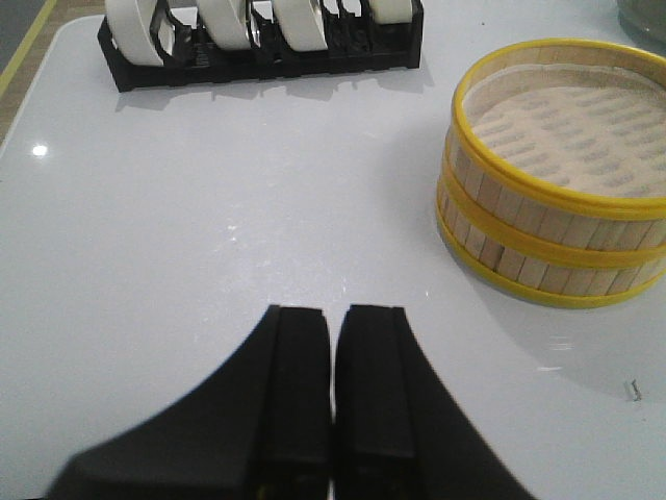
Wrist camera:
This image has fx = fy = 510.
Query: From the camera's point of view, is the spot at column 614, row 363 or the spot at column 85, row 111 farther away?
Result: spot at column 85, row 111
Query: From the camera's point of view, is the spot at column 148, row 16 or the spot at column 329, row 260 farther away?
Result: spot at column 148, row 16
Query: From the camera's point of view, is the spot at column 284, row 201 or the spot at column 364, row 91 farther away?
Result: spot at column 364, row 91
Query: Depth to the spot at column 350, row 226, please. [millimeters] Just the number.
Result: 509
